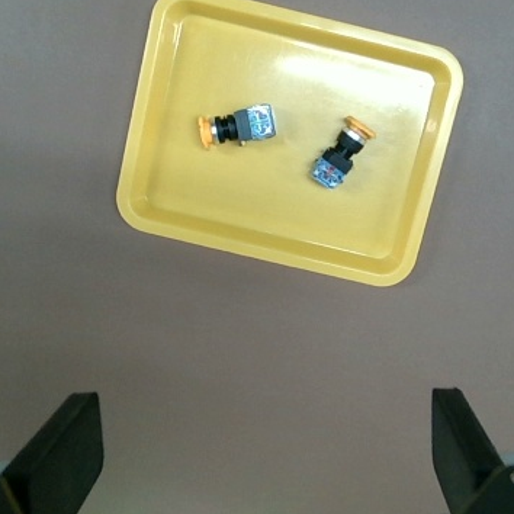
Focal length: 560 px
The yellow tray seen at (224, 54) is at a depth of 61.1 centimetres.
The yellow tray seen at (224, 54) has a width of 33.0 centimetres.
